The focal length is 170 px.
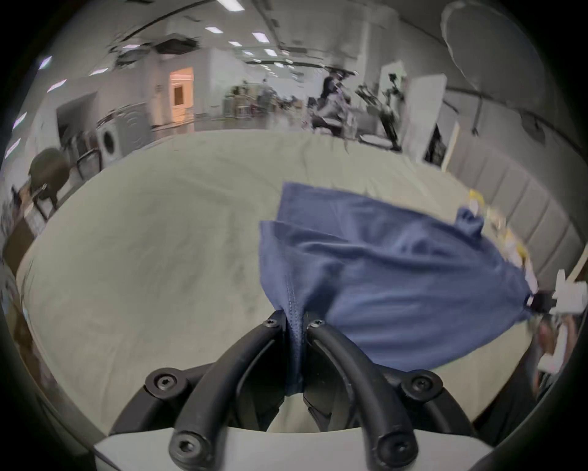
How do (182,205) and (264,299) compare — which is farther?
(182,205)

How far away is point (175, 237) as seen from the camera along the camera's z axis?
21.9cm

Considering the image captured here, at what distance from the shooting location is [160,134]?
12.256 ft

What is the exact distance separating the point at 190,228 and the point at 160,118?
7856 millimetres

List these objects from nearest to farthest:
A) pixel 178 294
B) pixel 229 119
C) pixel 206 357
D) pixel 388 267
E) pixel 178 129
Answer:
pixel 206 357, pixel 178 294, pixel 388 267, pixel 178 129, pixel 229 119

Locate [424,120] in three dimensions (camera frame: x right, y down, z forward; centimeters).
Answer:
(214.9, -191.5, 193.0)

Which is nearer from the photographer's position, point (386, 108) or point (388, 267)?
point (388, 267)

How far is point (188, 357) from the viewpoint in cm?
11.5

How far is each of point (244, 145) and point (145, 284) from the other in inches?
25.13

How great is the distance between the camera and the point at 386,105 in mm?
1937

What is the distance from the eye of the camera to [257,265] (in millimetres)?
205

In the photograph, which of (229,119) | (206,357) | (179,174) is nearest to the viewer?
(206,357)

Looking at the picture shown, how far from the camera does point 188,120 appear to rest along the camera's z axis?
15.471ft

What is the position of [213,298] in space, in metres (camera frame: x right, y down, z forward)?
(-0.086, 0.066, 0.165)

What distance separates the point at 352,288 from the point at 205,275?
16.6 cm

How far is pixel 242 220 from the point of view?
26.6 centimetres

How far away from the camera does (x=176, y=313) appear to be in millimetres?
143

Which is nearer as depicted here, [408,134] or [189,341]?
[189,341]

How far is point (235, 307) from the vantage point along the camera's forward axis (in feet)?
0.532

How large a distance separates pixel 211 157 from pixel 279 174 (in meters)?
0.260

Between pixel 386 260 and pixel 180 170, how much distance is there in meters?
0.524

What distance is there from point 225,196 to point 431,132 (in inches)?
119.89

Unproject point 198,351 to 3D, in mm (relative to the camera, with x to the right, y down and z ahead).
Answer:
(-88, 106, 123)
